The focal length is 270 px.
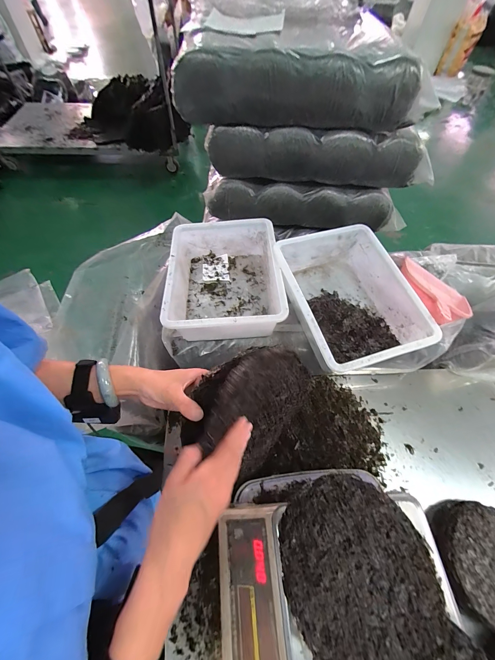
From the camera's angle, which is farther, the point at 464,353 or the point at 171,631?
the point at 464,353

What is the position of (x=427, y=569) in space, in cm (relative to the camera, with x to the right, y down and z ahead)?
(23.9, 31.8, 35.6)

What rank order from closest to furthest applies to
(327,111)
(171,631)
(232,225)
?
(171,631)
(232,225)
(327,111)

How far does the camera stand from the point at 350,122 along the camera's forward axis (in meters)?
0.94

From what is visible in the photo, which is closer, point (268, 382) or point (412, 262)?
point (268, 382)

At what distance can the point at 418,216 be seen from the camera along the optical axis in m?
2.24

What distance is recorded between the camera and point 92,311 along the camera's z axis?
85.4cm

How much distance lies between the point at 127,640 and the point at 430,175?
1451 millimetres

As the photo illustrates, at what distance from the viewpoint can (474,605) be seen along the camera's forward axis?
511 mm

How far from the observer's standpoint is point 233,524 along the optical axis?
46.0 cm

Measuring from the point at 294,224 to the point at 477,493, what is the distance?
3.777 ft

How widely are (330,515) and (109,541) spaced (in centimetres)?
29.7

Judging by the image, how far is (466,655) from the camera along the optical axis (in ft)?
1.04

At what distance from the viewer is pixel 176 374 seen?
1.242 ft

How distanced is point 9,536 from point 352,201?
1370mm

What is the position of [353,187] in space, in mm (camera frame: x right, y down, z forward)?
(443, -595, 1123)

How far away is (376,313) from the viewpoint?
2.392ft

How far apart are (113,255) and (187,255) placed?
284 mm

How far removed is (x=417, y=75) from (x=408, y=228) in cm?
169.6

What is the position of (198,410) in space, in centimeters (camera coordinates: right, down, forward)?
(-6.1, 10.1, 33.4)

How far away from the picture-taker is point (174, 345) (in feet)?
2.28

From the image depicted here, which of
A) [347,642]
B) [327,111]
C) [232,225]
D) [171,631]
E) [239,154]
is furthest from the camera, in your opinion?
[239,154]

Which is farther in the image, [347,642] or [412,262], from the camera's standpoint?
[412,262]
